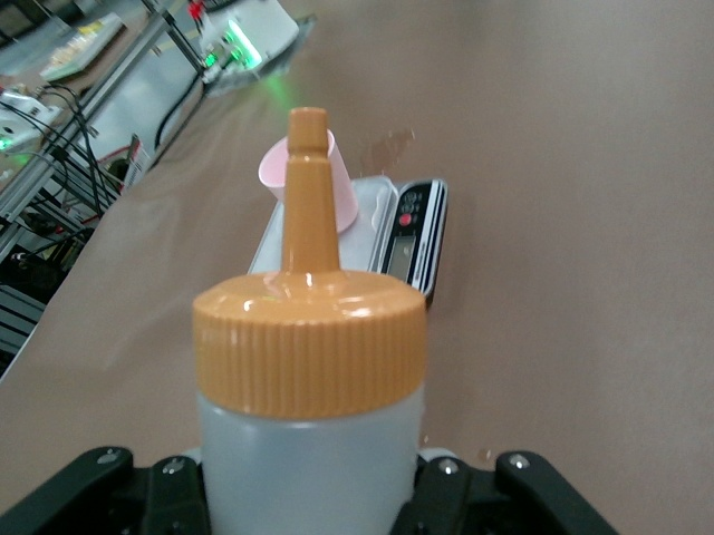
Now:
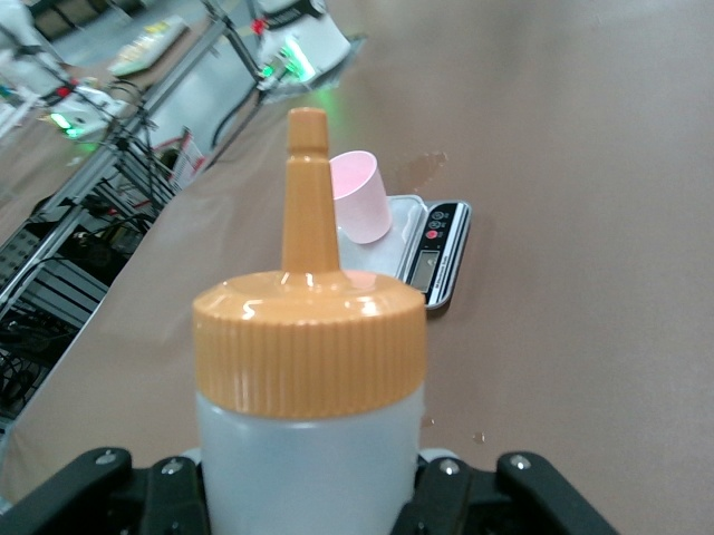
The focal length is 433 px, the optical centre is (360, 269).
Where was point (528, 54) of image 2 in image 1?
[491, 20]
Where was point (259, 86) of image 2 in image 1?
[203, 78]
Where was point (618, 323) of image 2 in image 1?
[630, 303]
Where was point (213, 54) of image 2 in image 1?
[154, 51]
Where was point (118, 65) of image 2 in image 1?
[50, 69]
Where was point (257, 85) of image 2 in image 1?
[200, 76]
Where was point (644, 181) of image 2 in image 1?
[636, 141]
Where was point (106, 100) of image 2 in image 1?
[37, 107]
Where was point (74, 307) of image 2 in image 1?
[14, 334]
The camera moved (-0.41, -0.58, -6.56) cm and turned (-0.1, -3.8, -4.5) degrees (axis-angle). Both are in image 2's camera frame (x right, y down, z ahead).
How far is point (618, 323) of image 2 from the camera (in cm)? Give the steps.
Match in image 1: (630, 303)
Lens distortion: small
With the camera's turn undone = (630, 303) rotated by (0.1, 3.8, 4.5) degrees = (668, 327)
Parallax in x = 668 - 618 = 50 px
Pixels from centre = 668 - 360 = 308 px
Depth = (focal length × move right - pixels from centre × move ahead) / parallax = (433 × (-0.41) - 308 × (-6.56)) / 50 = (-177.53 - (-2020.48)) / 50 = 1842.95 / 50 = 36.9 cm
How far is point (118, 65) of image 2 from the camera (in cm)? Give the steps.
Match in image 1: (50, 69)
Lens distortion: small
With the camera's turn undone = (50, 69) rotated by (0.1, 3.8, 4.5) degrees = (107, 55)
Parallax in x = 107 - 118 = -11 px
Pixels from centre = 107 - 360 = -253 px
Depth = (focal length × move right - pixels from centre × move ahead) / parallax = (433 × (-0.41) - (-253) × (-6.56)) / (-11) = (-177.53 - 1659.68) / (-11) = -1837.21 / (-11) = 167.0 cm
